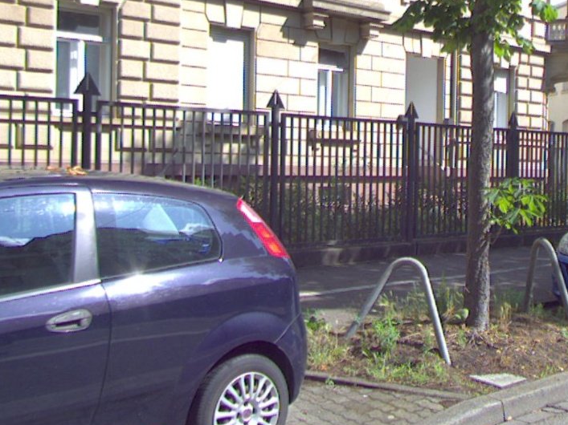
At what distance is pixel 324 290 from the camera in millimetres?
8740

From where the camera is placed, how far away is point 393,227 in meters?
11.7

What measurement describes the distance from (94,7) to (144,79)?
1.57 meters

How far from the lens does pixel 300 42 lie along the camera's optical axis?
17.8 meters

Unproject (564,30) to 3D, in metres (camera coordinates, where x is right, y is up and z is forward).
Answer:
(8.46, 5.26, 23.36)

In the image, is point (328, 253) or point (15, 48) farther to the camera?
point (15, 48)

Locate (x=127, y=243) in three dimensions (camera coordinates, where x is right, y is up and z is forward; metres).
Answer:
(-0.70, -0.13, 3.67)

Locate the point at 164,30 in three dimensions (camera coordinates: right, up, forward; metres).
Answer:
(-2.32, 3.43, 15.50)

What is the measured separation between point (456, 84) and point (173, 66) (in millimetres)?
8658

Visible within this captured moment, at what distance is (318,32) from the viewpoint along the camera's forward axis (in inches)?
713

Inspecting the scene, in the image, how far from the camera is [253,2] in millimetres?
16978

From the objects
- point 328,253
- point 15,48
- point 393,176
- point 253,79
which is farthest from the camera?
point 253,79

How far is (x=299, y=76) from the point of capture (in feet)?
58.6

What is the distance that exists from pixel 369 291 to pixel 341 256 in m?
2.03

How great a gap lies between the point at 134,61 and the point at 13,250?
11355mm

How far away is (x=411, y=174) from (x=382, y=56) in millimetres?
8291

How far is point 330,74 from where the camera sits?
61.5 feet

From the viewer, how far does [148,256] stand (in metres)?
4.46

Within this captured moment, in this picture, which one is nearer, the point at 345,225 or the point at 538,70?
the point at 345,225

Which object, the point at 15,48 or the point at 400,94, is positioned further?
the point at 400,94

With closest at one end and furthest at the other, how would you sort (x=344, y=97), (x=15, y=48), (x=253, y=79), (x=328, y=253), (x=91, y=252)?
(x=91, y=252) → (x=328, y=253) → (x=15, y=48) → (x=253, y=79) → (x=344, y=97)

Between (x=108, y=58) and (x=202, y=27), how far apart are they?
2.12m

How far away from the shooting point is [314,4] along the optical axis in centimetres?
1748
